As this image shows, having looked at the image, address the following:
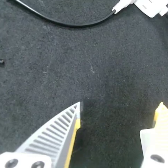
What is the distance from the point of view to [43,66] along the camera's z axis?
0.159 m

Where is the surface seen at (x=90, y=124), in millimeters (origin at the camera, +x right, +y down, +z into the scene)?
(7, 40, 159)

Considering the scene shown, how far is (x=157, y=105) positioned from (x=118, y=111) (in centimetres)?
5.6

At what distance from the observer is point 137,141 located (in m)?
0.171

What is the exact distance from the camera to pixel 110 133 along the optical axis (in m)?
0.163

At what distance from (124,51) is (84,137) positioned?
11.5 cm

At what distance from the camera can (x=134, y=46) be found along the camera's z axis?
20.6cm

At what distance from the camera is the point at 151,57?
0.210 m

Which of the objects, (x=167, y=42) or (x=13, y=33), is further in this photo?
(x=167, y=42)

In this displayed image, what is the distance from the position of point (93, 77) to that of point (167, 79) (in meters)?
0.107

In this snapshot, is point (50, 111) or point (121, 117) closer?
point (50, 111)

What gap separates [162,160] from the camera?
7.6 centimetres

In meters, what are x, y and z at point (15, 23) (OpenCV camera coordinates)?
(-0.068, -0.060, 0.162)

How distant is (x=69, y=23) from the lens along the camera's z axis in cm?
18.1

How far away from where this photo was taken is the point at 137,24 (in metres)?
0.218

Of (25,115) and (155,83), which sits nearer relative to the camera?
(25,115)

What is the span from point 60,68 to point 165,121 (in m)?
0.107
